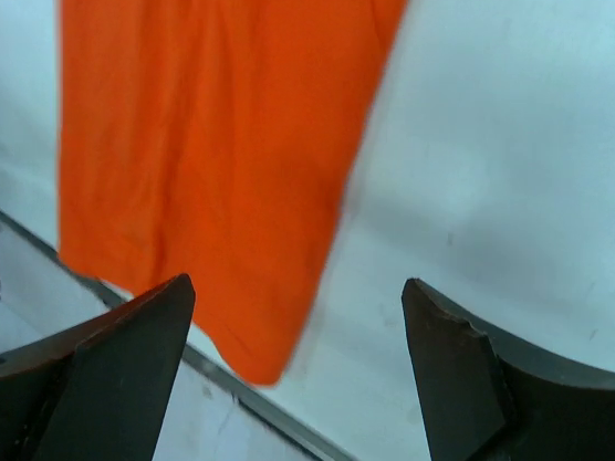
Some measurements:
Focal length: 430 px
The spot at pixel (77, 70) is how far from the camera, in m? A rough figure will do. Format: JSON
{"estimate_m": 0.28}
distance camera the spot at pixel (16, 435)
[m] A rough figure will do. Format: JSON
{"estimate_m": 0.06}
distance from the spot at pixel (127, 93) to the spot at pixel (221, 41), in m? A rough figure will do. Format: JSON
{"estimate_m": 0.09}
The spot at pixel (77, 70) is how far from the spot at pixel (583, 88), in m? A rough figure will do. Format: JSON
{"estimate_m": 0.28}
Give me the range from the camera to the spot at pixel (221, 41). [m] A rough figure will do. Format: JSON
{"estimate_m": 0.21}
